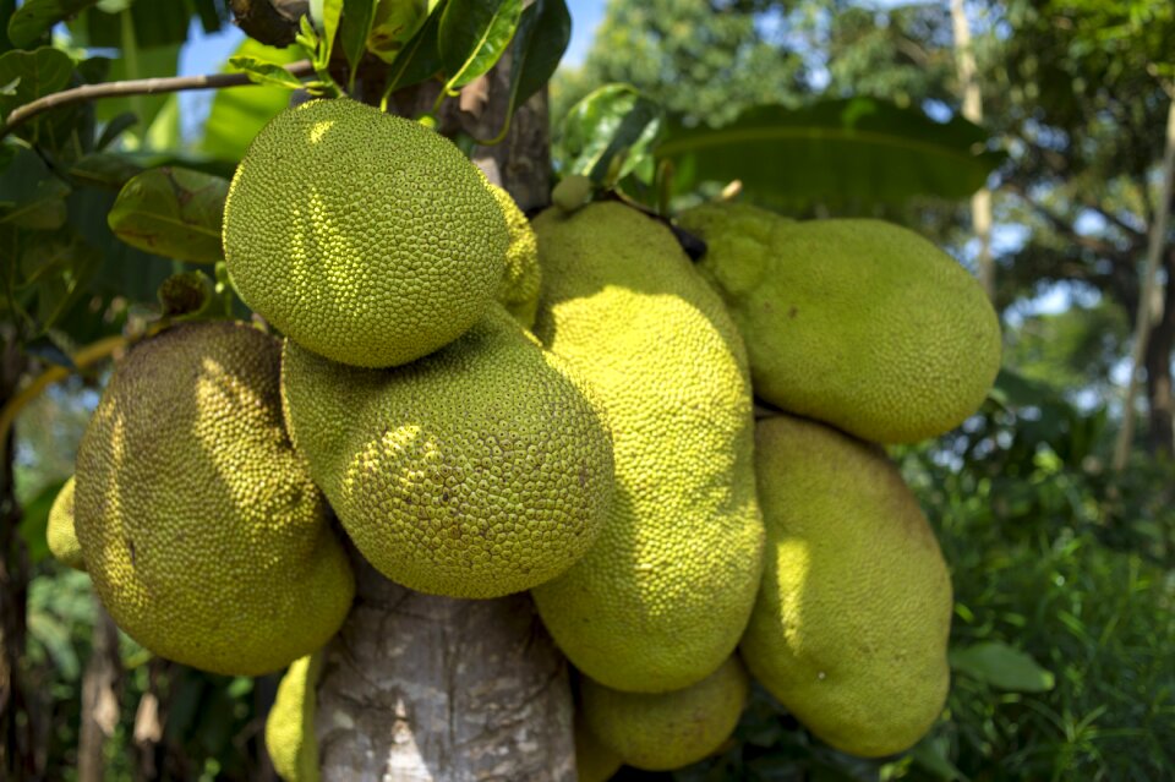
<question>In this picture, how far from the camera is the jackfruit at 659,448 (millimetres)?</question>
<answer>1374 mm</answer>
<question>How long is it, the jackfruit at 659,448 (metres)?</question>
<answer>0.430 m</answer>
